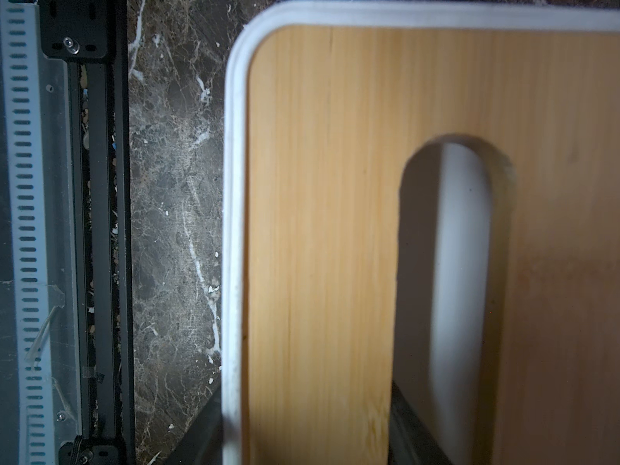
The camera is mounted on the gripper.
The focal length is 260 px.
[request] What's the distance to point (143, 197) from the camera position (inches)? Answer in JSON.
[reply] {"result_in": 11.8}
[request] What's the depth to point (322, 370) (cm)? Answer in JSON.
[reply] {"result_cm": 7.2}
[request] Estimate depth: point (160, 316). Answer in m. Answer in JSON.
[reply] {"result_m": 0.307}
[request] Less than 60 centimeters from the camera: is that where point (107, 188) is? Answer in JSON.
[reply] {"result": true}
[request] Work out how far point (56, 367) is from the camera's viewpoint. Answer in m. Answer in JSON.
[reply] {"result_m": 0.297}
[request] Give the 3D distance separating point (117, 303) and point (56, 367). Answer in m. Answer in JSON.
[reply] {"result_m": 0.098}
